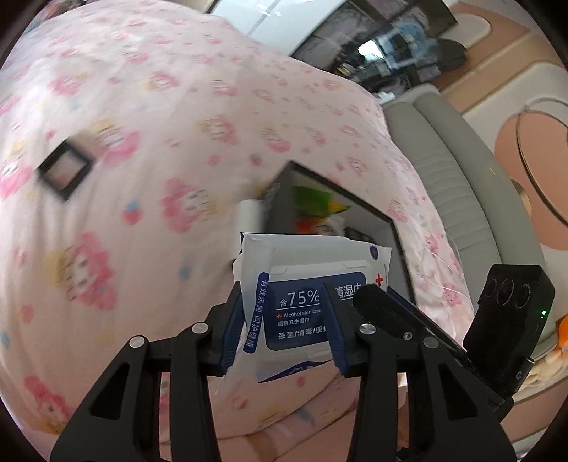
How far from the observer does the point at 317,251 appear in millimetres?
139

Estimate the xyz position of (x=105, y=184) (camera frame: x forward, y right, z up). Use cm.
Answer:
(21.0, -22.9, 6.2)

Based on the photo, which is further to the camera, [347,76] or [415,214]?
[347,76]

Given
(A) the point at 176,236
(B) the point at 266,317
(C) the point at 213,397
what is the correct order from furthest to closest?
1. (A) the point at 176,236
2. (C) the point at 213,397
3. (B) the point at 266,317

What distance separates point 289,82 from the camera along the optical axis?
2.410 feet

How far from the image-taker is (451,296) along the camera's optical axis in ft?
1.714

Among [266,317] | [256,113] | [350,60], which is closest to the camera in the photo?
[266,317]

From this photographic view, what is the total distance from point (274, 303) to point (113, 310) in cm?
18.5

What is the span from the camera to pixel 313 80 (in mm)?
861

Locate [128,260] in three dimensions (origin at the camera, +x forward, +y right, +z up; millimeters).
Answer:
(202, -174, -32)

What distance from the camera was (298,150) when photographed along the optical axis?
52.2 centimetres

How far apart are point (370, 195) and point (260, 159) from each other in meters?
0.341

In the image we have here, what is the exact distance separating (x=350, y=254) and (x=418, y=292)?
0.464 m

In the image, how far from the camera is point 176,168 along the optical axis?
291 millimetres

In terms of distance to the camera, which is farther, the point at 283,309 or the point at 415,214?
the point at 415,214

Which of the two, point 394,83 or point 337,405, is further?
point 394,83

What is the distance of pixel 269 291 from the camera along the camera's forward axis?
0.399 ft

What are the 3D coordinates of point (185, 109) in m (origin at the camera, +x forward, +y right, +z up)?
(0.344, -0.187, 0.237)

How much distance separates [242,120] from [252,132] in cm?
3.6

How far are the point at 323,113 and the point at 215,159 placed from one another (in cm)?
57.8

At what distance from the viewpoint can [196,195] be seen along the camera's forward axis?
296 millimetres

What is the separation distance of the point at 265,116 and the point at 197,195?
32.9cm

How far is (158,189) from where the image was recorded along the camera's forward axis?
10.24 inches
